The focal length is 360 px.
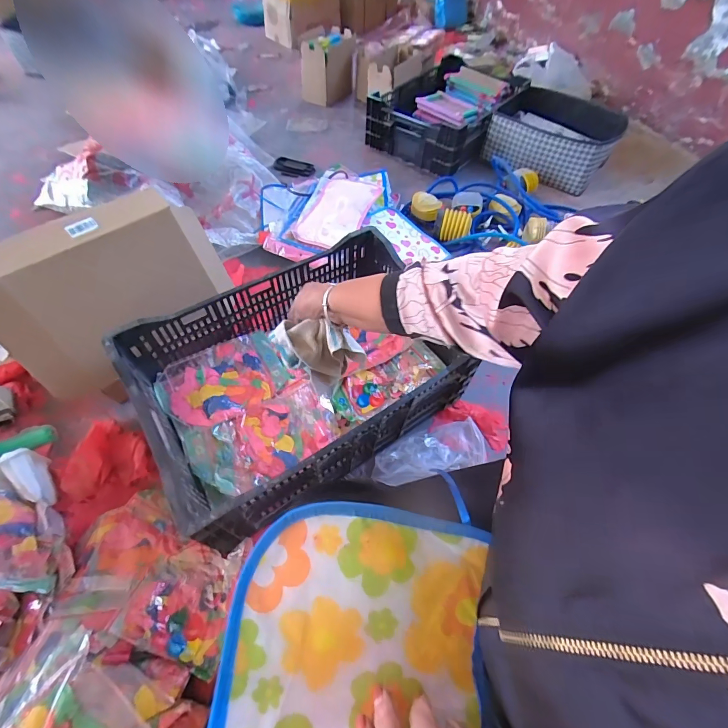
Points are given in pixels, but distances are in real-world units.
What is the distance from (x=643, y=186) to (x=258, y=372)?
1713mm

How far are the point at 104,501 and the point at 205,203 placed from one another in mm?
1064

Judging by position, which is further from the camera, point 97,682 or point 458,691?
point 97,682

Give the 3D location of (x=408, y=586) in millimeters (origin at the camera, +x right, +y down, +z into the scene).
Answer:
(34, 173, 286)

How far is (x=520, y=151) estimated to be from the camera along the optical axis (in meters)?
1.345

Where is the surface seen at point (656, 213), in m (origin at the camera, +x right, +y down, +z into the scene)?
(0.145, -0.075, 0.181)

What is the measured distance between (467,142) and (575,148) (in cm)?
36.4

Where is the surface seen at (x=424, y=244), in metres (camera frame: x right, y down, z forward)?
(0.188, -0.376, 1.142)

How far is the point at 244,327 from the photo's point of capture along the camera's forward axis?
826 mm

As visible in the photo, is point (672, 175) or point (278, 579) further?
point (672, 175)

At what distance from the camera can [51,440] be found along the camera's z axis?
77.0cm

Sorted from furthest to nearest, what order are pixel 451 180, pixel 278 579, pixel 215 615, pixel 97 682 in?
pixel 451 180 → pixel 215 615 → pixel 97 682 → pixel 278 579

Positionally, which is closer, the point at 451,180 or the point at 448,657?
the point at 448,657

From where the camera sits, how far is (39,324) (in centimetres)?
69.2

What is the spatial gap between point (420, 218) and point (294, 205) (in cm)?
42.6

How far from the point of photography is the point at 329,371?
1.893 ft

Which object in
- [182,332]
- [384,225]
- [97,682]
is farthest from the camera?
[384,225]

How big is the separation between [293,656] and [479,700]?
145 millimetres

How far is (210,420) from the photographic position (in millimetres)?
711

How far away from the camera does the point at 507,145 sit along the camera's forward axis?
135.5 cm

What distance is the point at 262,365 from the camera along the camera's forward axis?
31.84 inches

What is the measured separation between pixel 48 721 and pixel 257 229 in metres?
1.117

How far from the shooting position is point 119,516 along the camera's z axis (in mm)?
678
